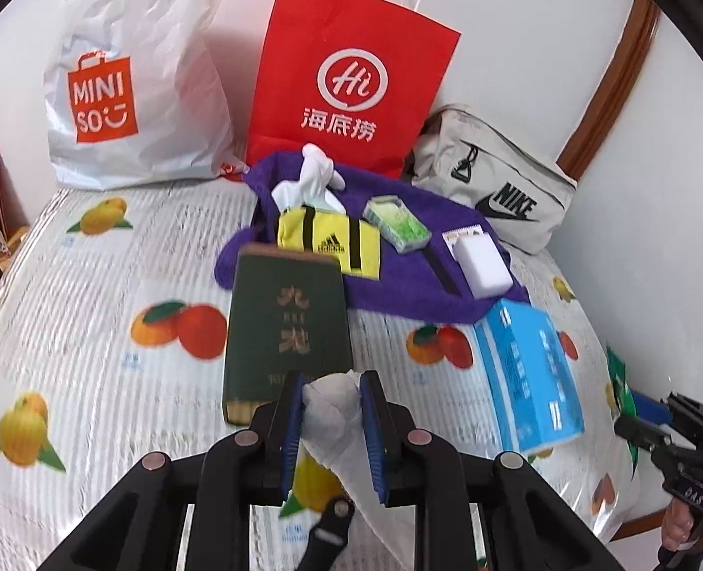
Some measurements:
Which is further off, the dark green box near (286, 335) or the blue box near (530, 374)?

That's the blue box.

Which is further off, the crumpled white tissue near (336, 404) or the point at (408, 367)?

That's the point at (408, 367).

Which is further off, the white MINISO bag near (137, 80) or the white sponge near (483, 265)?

That's the white sponge.

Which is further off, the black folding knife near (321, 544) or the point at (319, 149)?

That's the point at (319, 149).

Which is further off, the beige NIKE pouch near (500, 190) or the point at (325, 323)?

That's the beige NIKE pouch near (500, 190).

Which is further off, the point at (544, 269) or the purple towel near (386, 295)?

That's the point at (544, 269).

